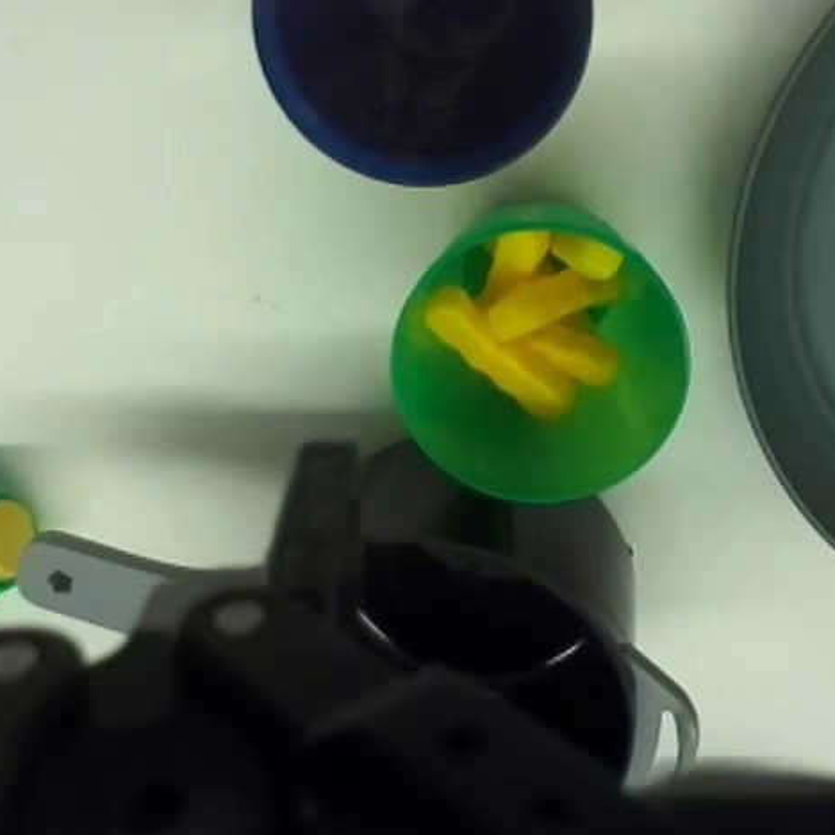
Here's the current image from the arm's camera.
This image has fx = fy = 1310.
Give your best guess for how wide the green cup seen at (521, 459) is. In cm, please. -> 7.8 centimetres
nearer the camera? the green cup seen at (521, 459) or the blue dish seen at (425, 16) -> the blue dish
